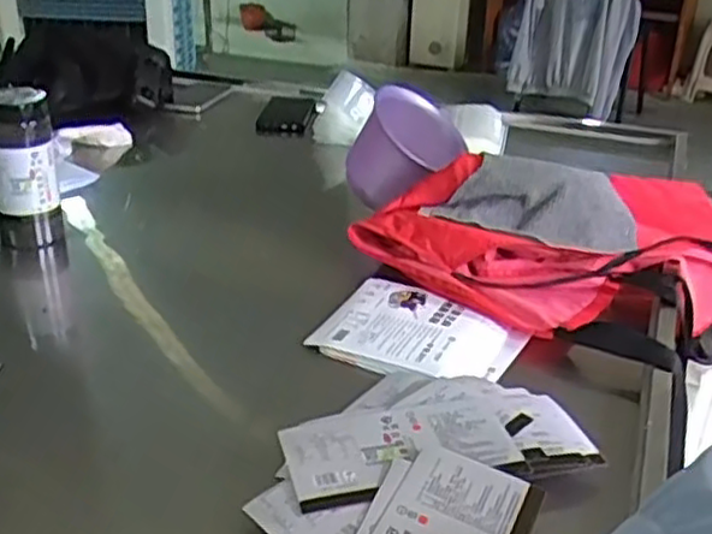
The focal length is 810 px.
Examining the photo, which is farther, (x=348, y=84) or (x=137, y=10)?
(x=137, y=10)

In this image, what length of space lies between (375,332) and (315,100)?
28.85 inches

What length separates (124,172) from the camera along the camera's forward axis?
3.855 feet

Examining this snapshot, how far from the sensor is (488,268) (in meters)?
0.802

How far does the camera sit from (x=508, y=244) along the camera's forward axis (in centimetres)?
76.7

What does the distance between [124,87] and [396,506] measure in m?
0.929

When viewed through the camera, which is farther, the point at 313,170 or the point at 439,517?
the point at 313,170

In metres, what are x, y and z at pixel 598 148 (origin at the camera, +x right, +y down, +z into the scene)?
(0.365, -0.178, 1.210)

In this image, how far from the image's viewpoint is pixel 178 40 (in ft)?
9.158

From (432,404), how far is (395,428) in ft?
0.130

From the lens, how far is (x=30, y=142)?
807mm

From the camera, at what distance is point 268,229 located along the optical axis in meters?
1.327

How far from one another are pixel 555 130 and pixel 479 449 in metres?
0.861

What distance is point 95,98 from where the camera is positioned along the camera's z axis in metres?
1.248

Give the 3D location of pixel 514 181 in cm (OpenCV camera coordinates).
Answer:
(15.8, -8.6, 80.7)

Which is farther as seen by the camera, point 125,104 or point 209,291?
point 209,291

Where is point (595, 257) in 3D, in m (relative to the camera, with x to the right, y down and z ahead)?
(0.236, -0.009, 0.792)

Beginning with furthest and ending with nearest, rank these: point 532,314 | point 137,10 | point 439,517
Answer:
1. point 137,10
2. point 532,314
3. point 439,517

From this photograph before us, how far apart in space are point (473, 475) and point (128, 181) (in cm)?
84.2

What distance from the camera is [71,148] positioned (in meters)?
1.104

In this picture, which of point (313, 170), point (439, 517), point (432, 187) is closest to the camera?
point (439, 517)

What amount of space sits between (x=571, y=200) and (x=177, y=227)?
682 mm

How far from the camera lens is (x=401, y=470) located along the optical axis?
0.524 meters
